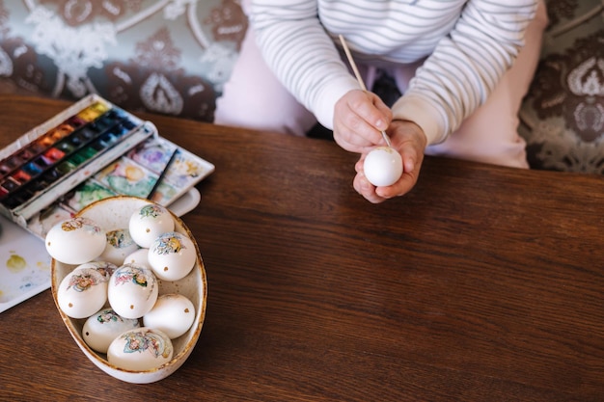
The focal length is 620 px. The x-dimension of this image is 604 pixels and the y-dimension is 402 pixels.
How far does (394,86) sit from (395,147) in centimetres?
32

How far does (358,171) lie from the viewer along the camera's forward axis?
2.24ft

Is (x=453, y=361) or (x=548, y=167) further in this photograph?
(x=548, y=167)

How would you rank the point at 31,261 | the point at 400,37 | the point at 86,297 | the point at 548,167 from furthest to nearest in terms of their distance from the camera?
the point at 548,167 > the point at 400,37 > the point at 31,261 > the point at 86,297

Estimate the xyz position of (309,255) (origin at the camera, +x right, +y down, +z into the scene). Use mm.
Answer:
(8, 59, 663)

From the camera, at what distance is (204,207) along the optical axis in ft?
2.32

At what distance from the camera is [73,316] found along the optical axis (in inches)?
20.5

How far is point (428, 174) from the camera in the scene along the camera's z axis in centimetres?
76

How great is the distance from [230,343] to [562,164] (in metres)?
0.69

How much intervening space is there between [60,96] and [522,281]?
884 millimetres

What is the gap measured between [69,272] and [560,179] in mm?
560

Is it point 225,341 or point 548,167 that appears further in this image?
point 548,167

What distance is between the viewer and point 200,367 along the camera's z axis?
0.56 metres

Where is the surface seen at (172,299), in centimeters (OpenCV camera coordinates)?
(-11, 9, 54)

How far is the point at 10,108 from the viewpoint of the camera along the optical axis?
0.80 metres

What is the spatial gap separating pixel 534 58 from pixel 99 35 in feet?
2.37

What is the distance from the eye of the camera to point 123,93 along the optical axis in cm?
110

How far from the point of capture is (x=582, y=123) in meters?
1.00

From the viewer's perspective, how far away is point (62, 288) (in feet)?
1.73

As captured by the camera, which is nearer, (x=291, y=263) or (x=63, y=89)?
(x=291, y=263)

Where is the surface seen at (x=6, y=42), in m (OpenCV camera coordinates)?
(-0.52, -0.28, 1.10)

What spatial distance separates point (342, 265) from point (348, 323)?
0.07m

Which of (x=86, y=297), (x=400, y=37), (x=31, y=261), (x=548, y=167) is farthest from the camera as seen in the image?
(x=548, y=167)
